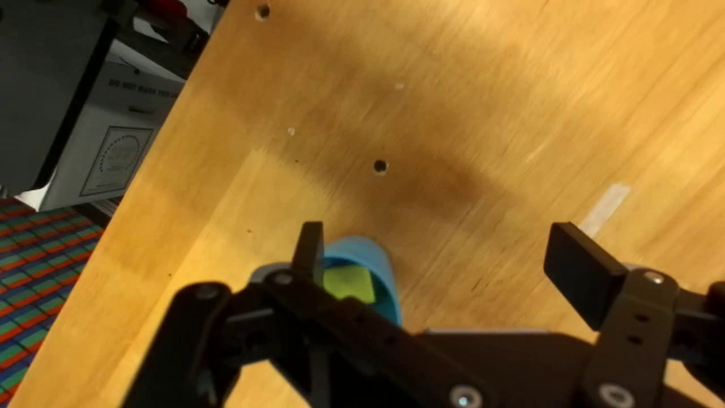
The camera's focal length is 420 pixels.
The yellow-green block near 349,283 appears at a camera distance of 28 centimeters.
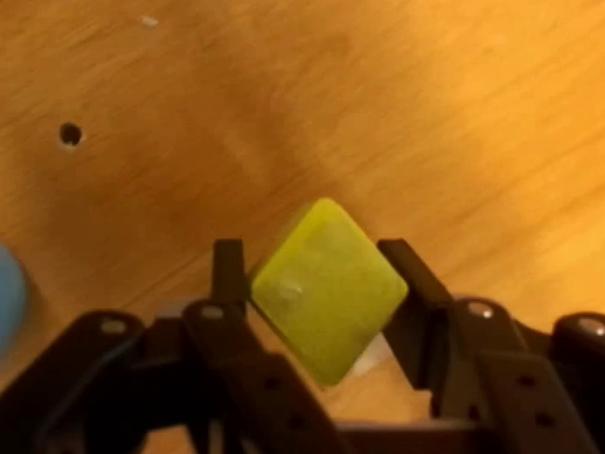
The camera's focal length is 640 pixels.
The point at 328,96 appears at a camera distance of 26 centimeters.
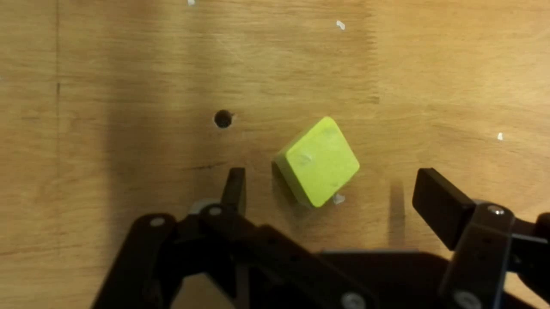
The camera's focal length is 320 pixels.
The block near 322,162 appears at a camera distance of 15 centimeters.
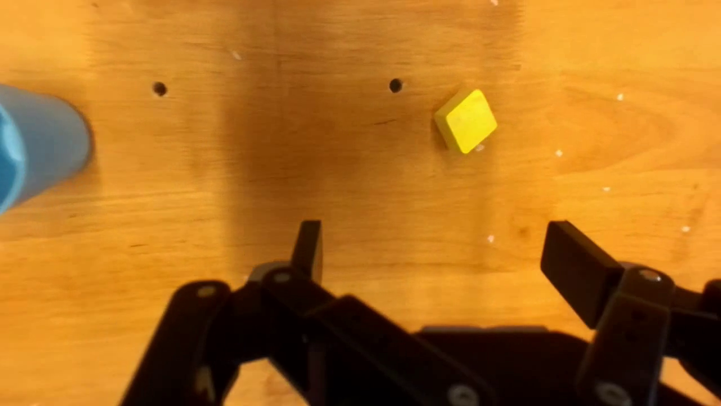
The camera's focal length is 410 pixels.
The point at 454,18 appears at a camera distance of 28 centimeters.
